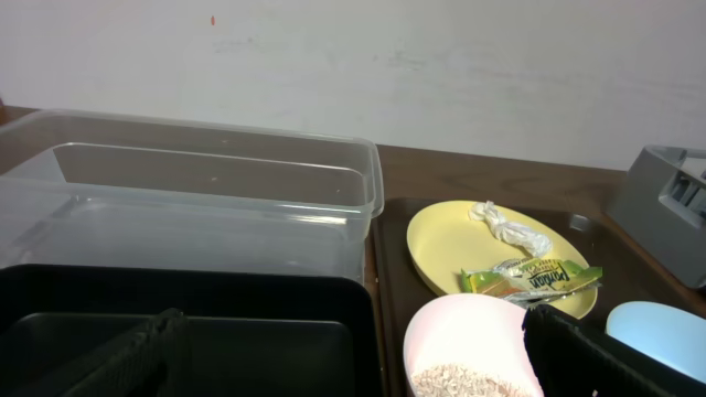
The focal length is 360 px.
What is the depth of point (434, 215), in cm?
41.6
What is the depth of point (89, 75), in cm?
55.1
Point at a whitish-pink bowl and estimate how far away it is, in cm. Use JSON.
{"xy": [464, 330], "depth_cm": 27.2}
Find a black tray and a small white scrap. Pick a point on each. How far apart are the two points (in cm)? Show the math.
Black tray: at (282, 329), depth ≈ 28.2 cm
Small white scrap: at (511, 232), depth ≈ 40.2 cm
Gap across the image ≈ 24.1 cm
Depth gap = 40.2 − 28.2 = 12.0 cm
Total distance = √(gap across the image² + depth gap²) = √(24.1² + 12.0²) = 26.9 cm
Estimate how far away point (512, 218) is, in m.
0.423
